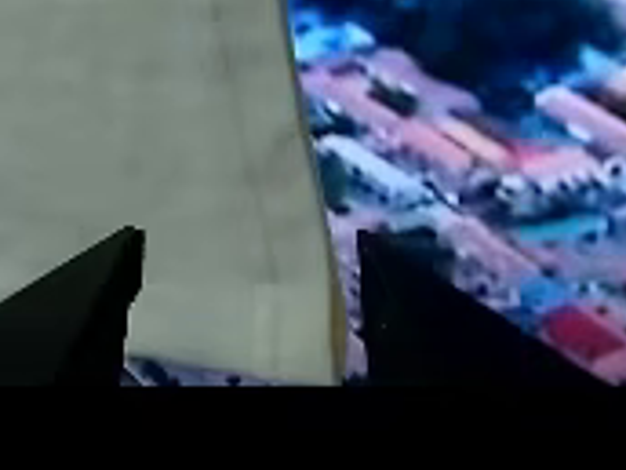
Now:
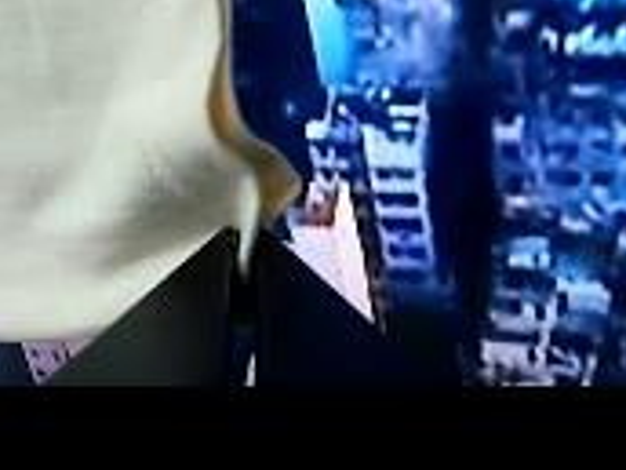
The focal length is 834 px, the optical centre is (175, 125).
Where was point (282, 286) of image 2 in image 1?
on the gripper
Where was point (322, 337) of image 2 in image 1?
on the gripper
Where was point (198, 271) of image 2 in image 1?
on the gripper
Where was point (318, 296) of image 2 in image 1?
on the gripper
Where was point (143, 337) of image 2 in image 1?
on the gripper
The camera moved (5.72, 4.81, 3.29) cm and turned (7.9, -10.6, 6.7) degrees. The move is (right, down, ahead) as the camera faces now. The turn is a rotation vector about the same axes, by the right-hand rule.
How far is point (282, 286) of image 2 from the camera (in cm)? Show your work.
In image 1: it moves with the camera, so can't triangulate
Depth ≈ 13.5 cm
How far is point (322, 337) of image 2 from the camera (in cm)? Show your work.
In image 1: it moves with the camera, so can't triangulate
Depth ≈ 11.6 cm
